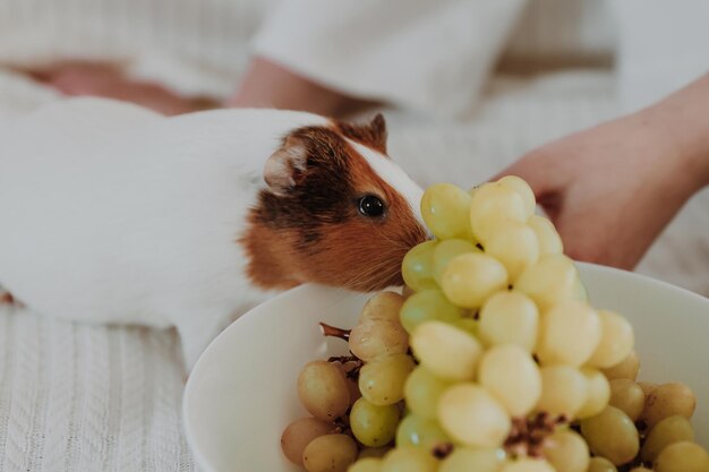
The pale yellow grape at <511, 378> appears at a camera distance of 36.8 centimetres.
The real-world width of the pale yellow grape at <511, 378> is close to 1.6 centimetres.
